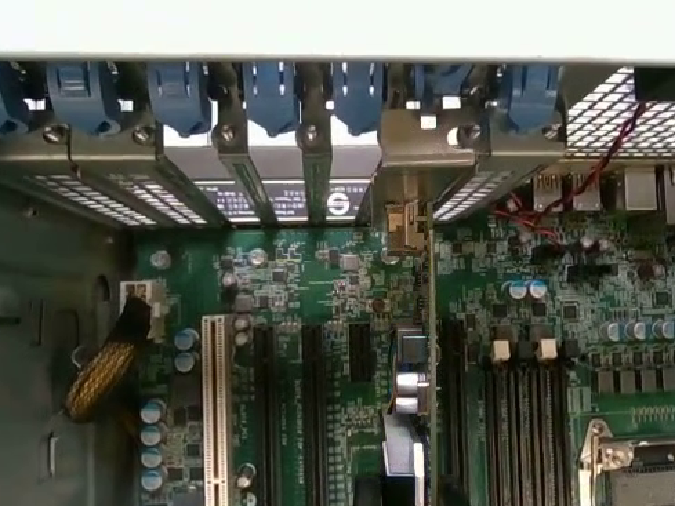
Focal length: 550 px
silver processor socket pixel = column 664, row 488
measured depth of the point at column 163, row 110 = 12 centimetres
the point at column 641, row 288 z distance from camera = 25 centimetres
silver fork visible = No
